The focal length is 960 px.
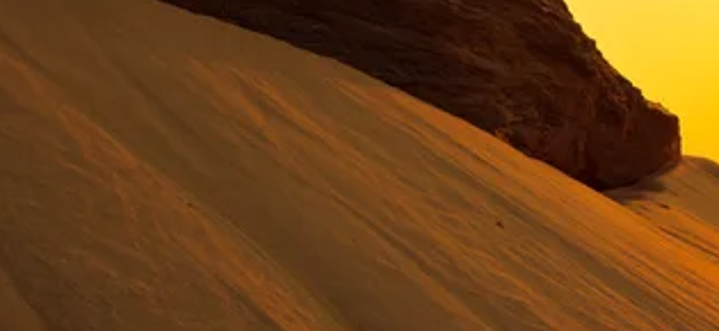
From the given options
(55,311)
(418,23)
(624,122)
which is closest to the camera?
(55,311)

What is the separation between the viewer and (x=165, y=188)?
3626mm

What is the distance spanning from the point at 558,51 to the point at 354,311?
22.6ft

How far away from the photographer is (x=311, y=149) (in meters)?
4.76

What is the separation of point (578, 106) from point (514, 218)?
17.0ft

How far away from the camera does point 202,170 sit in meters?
3.99

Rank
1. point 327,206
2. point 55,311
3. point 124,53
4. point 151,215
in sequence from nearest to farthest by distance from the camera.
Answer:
point 55,311 → point 151,215 → point 327,206 → point 124,53

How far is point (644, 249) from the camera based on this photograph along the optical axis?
19.8 feet

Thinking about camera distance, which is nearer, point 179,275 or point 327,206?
point 179,275

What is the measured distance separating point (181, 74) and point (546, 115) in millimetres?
5107

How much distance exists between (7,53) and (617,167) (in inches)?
330

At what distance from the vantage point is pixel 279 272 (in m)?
3.38

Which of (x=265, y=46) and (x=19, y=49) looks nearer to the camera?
(x=19, y=49)

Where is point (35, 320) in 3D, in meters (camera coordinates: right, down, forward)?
(-0.84, 0.40, 2.56)

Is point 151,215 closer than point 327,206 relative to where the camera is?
Yes

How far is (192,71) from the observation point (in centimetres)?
510

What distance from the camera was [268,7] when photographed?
22.7 feet

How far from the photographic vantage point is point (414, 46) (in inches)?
311

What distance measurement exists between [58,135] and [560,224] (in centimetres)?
288

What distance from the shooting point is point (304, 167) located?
447cm

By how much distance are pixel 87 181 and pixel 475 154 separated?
3.36 metres

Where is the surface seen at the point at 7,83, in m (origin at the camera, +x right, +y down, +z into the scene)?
(-1.37, -0.32, 3.88)

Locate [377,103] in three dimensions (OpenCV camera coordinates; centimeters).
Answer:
(12, -40, 628)
